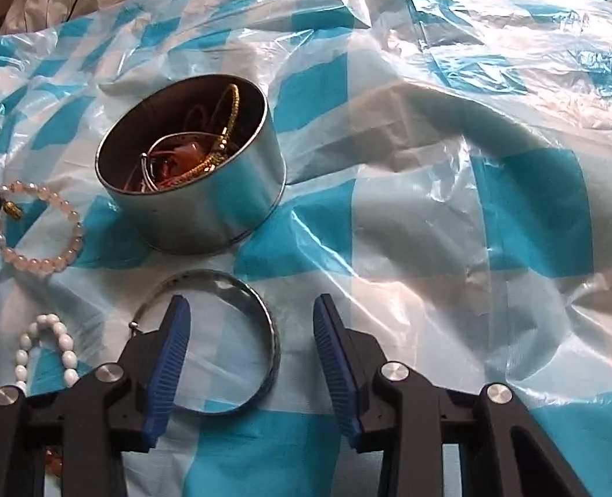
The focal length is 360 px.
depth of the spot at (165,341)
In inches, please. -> roughly 3.7 inches
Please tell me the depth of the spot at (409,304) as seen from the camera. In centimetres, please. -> roughly 13.4 centimetres
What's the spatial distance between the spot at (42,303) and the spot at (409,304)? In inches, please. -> roughly 7.7 inches
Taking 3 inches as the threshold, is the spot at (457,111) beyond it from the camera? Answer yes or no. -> yes
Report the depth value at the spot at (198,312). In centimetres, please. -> roughly 14.4 centimetres
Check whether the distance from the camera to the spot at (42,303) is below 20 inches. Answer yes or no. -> yes
